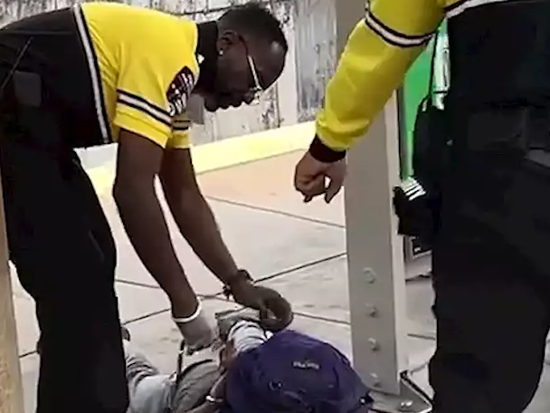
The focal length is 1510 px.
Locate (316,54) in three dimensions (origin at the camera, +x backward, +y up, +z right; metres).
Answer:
(-11.60, 1.16, 0.32)

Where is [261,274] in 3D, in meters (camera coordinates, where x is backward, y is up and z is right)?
(-6.57, -0.29, -0.06)

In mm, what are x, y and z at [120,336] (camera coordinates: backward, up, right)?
(-3818, -322, -383)

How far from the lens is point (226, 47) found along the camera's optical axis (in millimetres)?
3801

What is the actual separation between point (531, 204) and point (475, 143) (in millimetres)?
160

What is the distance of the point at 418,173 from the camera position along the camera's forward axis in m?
3.05

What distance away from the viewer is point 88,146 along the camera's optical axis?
3808 millimetres

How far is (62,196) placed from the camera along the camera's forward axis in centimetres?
374

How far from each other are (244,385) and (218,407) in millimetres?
153

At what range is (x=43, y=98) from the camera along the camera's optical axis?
12.3 feet

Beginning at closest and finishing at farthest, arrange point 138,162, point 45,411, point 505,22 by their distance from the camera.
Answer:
point 505,22 → point 138,162 → point 45,411

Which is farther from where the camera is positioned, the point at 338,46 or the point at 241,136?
the point at 241,136

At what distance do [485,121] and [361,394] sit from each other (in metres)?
1.41

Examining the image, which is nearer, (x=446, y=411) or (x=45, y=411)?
(x=446, y=411)

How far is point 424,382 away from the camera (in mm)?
4879

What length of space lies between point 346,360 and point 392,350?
62 centimetres

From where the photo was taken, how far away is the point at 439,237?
3006 millimetres

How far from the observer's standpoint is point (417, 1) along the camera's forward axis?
297 centimetres

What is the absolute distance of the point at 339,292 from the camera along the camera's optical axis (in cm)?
623

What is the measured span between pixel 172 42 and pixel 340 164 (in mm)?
639

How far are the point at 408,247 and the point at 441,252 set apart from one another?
2737 mm

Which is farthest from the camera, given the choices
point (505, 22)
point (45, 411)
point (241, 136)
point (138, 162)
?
point (241, 136)

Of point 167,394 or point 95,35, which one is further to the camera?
point 167,394
